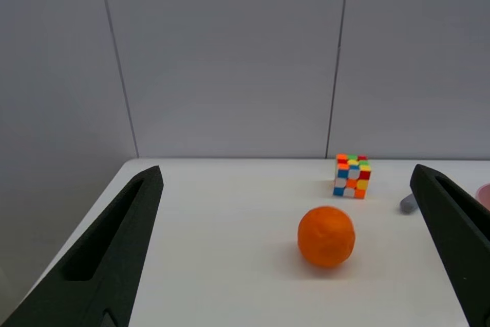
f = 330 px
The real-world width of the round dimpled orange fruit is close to 70 mm.
